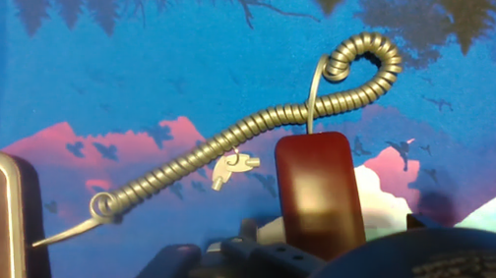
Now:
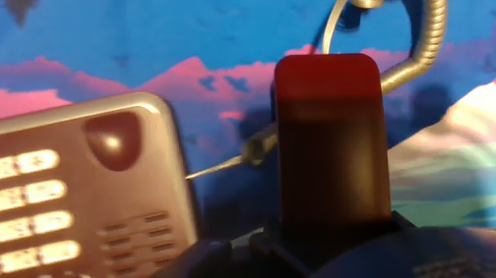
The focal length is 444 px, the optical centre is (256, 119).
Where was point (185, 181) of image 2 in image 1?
[25, 249]
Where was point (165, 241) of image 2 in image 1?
out of view
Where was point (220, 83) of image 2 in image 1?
[89, 149]
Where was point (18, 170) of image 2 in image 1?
out of view
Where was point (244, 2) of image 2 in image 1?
[119, 72]
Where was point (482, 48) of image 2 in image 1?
[353, 131]
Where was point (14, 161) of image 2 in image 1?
out of view
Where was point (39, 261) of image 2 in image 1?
out of view
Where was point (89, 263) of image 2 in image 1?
out of view
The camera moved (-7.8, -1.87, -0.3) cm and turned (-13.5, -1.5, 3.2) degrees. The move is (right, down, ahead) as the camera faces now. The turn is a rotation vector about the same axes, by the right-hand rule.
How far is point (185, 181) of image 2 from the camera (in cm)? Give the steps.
Match in image 1: (25, 249)
Lens distortion: small
With the camera's turn undone = (25, 249) rotated by (13.5, 1.5, -3.2) degrees = (53, 152)
Shift in x = 53 - 185 = -132 px
Pixels from centre = 53 - 256 = -203 px
Depth = (focal length * move right - pixels from centre * move ahead) / shift = (444 * (-7.8) - (-203) * (-0.3)) / (-132) = (-3463.2 - 60.9) / (-132) = -3524.1 / (-132) = 26.7 cm
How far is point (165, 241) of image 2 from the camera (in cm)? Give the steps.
Match in image 1: out of view, so can't triangulate
Depth by eye ≈ 26.7 cm
